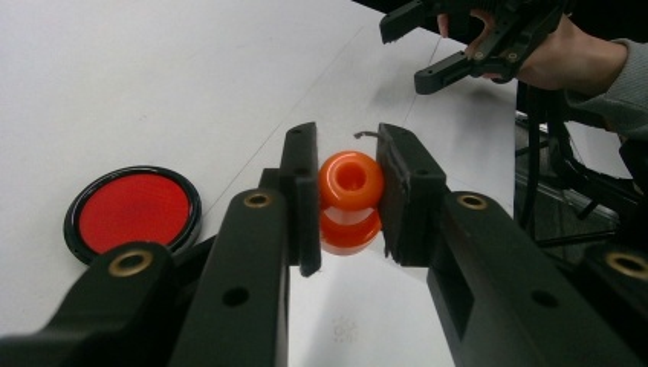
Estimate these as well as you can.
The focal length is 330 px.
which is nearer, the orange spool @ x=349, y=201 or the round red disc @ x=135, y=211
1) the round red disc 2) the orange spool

2) the orange spool

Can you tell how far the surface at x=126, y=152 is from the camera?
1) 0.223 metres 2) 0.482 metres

1) 0.223 metres

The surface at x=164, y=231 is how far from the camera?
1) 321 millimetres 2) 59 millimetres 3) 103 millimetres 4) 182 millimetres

4) 182 millimetres

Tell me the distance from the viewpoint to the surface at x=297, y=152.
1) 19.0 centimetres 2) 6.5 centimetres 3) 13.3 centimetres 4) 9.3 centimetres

4) 9.3 centimetres

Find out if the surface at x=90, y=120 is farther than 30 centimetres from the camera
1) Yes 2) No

2) No

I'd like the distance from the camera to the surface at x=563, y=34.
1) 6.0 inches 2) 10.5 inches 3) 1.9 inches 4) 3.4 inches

2) 10.5 inches

